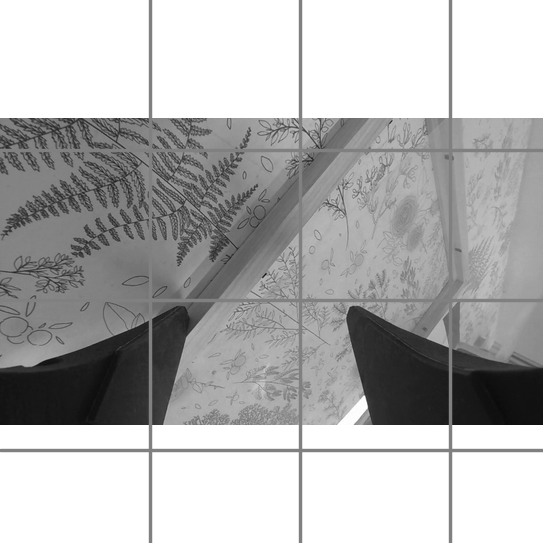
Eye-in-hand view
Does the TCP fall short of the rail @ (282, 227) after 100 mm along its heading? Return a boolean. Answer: false
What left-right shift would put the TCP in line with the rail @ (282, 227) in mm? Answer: right: 7 mm
